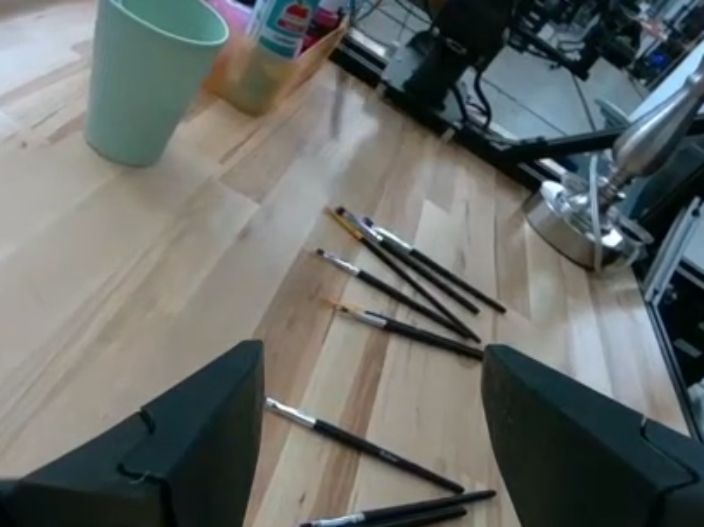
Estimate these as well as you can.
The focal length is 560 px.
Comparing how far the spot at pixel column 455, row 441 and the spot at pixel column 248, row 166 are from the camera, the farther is the spot at pixel column 248, row 166.
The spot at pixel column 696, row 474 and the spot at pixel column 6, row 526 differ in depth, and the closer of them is the spot at pixel column 6, row 526.
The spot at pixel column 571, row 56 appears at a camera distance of 1925 mm.
